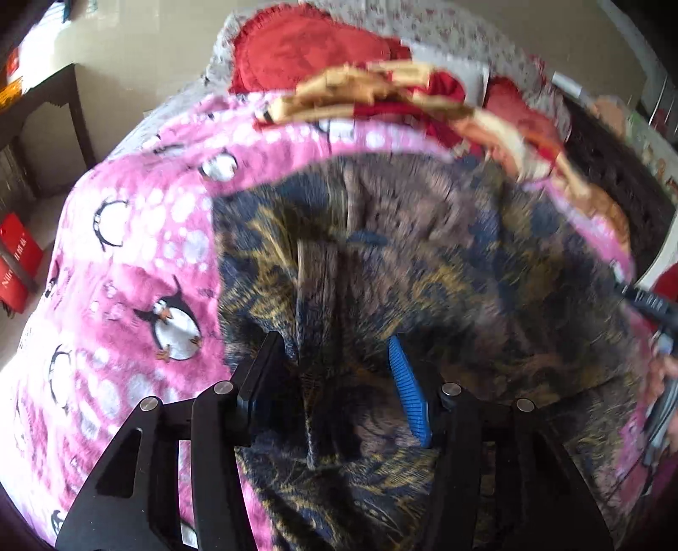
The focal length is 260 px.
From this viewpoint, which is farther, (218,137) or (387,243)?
(218,137)

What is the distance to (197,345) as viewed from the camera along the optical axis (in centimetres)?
13.8

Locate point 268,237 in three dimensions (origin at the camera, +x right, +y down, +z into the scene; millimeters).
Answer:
(-36, -22, 138)

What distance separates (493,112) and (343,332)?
2.772ft

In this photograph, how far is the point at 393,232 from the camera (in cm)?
15.5

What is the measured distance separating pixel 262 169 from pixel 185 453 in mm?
208

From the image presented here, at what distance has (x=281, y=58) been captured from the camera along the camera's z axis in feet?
1.400

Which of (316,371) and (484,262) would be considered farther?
(484,262)

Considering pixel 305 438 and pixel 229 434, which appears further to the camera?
pixel 305 438

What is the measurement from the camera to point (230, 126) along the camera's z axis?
280mm

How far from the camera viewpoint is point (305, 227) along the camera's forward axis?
0.144 m

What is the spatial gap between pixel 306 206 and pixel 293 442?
0.428ft

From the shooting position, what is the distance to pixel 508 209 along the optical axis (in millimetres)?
195

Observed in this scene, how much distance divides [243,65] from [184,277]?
61.3 centimetres

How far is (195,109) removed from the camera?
13.46 inches

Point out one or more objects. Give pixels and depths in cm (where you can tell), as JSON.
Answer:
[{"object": "pink penguin blanket", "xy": [140, 254], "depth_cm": 15.7}, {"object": "dark wooden table", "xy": [59, 88]}, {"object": "red box", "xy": [25, 239]}]

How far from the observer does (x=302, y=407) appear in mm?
114

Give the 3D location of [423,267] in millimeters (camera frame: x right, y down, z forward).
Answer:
(54, -6, 152)
